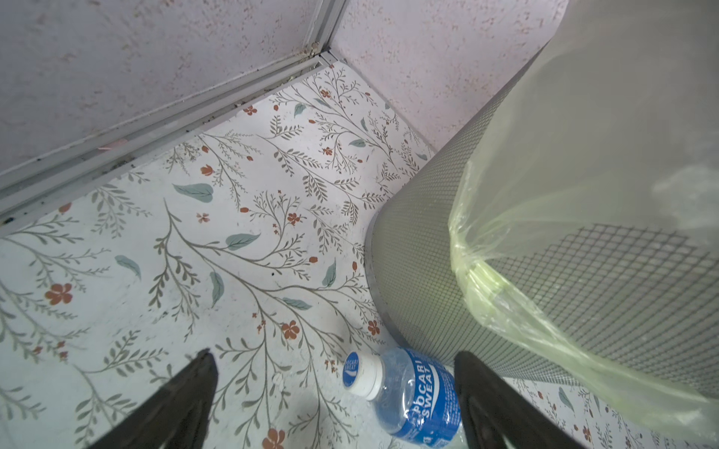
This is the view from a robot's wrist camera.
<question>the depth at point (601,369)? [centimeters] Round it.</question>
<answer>The camera is 12 cm from point (601,369).</answer>
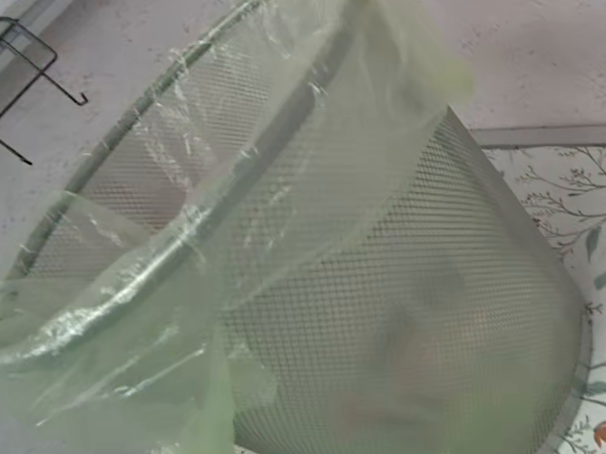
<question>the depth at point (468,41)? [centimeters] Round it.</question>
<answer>The camera is 60 cm from point (468,41).</answer>
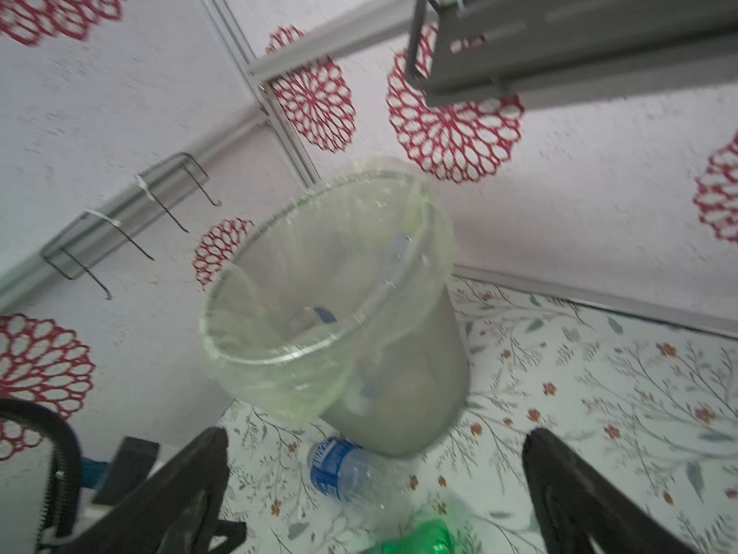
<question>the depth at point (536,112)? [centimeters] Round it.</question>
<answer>The camera is 37 cm from point (536,112).</answer>
